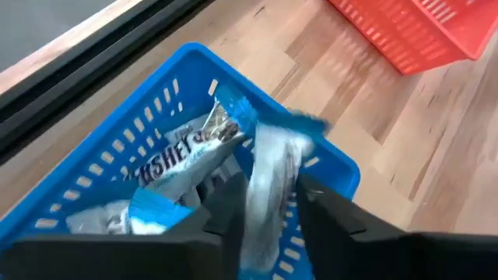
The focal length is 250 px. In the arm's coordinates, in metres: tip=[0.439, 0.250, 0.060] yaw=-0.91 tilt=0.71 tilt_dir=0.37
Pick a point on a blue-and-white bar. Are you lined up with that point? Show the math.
Blue-and-white bar: pixel (269, 175)
Spot straight below the gripper: (273, 185)
Gap right in the picture ≈ -0.003 m
Gap up in the picture ≈ 0.004 m
Picture right, in the arm's axes = (cos(yaw), sin(yaw)) = (cos(-0.91), sin(-0.91)) = (0.614, -0.790)
Picture up, in the arm's axes = (-sin(yaw), cos(yaw)) = (0.790, 0.614)
Move = gap right · picture right + gap up · picture up = -0.003 · (0.614, -0.790) + 0.004 · (0.790, 0.614) = (0.001, 0.005) m
Goal = tip + move = (0.439, 0.250) + (0.001, 0.005) = (0.440, 0.255) m
Distance to move = √(0.001² + 0.005²) = 0.005 m
Lined up (within 0.02 m)? 0.005 < 0.02, so yes
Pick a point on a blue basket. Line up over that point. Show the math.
Blue basket: pixel (117, 148)
Spot straight below the gripper: (273, 185)
Gap right in the picture ≈ -0.070 m
Gap up in the picture ≈ 0.019 m
Picture right, in the arm's axes = (cos(yaw), sin(yaw)) = (cos(-0.91), sin(-0.91)) = (0.614, -0.790)
Picture up, in the arm's axes = (-sin(yaw), cos(yaw)) = (0.790, 0.614)
Move = gap right · picture right + gap up · picture up = -0.070 · (0.614, -0.790) + 0.019 · (0.790, 0.614) = (-0.028, 0.067) m
Goal = tip + move = (0.439, 0.250) + (-0.028, 0.067) = (0.411, 0.317) m
Distance to move = √((-0.028)² + 0.067²) = 0.073 m
Lined up before moving (within 0.02 m)? 0.073 ≥ 0.02, so no
